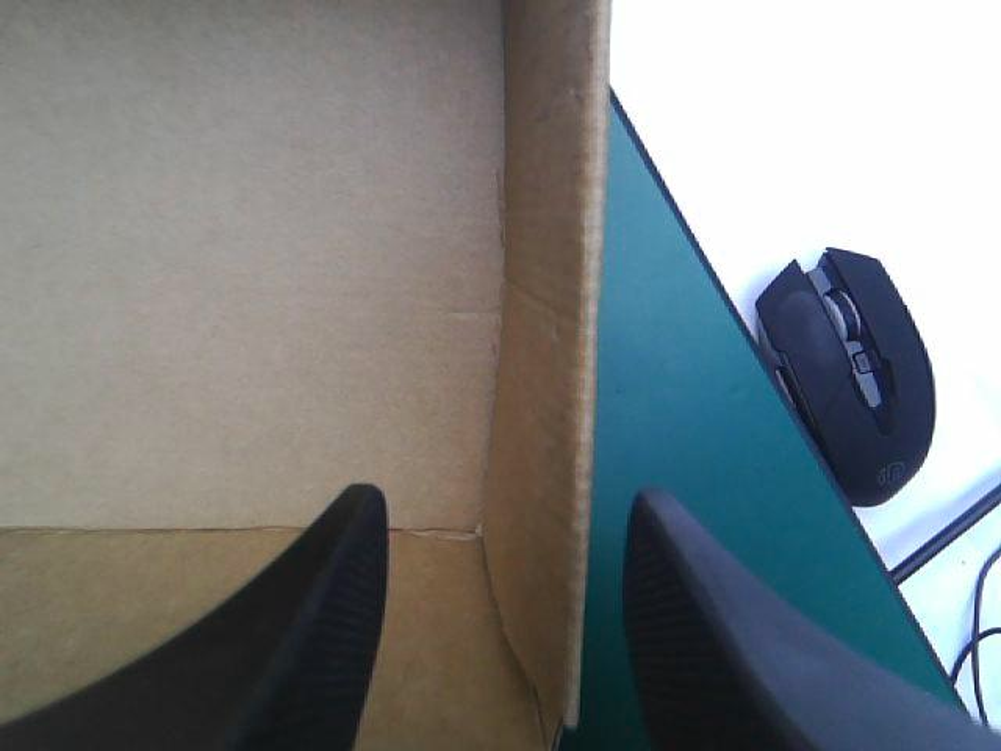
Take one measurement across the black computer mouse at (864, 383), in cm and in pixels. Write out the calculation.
Actual span ~ 9.3 cm
Edges: (800, 268), (915, 472)
Apparent span = sqrt((915 - 800)**2 + (472 - 268)**2) = 234 px
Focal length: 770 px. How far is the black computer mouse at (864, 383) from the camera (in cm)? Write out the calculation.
Depth = focal length * actual span / apparent span = 770 * 9.3 / 234 = 30.6 cm
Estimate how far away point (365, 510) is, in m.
0.106
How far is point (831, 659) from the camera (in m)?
0.075
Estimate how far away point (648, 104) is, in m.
0.290
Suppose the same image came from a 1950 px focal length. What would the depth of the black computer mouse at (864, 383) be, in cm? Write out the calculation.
Depth = focal length * actual span / apparent span = 1950 * 9.3 / 234 = 77.5 cm
